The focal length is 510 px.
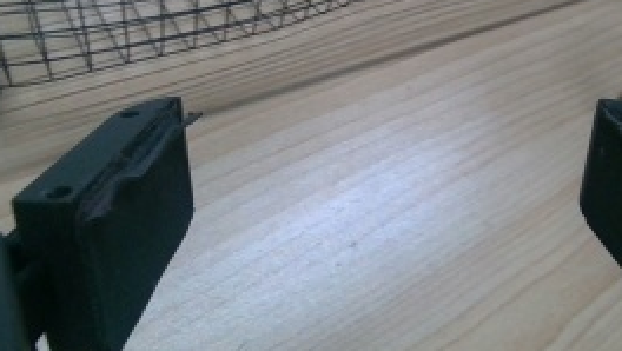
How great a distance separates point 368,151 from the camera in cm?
21.2

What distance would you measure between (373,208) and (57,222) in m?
0.141

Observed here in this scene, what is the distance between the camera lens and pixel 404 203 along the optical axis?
202 mm

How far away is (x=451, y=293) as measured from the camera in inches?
7.29

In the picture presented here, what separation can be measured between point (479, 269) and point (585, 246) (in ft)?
0.169

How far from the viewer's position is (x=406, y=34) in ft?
0.840

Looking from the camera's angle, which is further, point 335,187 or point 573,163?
point 573,163

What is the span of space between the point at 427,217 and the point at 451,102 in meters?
0.066

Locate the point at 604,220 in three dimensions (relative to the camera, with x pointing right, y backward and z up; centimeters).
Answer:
(5.5, -9.2, -0.9)

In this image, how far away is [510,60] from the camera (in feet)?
0.850

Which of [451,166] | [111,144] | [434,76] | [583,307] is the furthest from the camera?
[434,76]

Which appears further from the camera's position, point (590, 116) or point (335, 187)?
point (590, 116)

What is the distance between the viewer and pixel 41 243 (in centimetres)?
7.2

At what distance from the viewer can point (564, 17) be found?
0.955 feet

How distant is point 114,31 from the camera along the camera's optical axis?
0.725ft

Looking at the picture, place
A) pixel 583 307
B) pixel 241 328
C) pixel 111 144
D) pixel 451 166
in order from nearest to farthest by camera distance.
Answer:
pixel 111 144 → pixel 241 328 → pixel 583 307 → pixel 451 166

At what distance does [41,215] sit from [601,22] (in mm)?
330

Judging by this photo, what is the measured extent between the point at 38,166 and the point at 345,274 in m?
0.113

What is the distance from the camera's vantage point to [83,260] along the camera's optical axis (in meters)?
0.072

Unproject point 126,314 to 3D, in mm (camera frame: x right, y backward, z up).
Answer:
(-28, -82, -21)

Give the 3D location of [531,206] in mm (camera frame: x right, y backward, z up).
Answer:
(94, -211, -13)

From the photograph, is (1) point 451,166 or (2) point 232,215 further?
(1) point 451,166

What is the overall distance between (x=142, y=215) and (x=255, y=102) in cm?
13.6
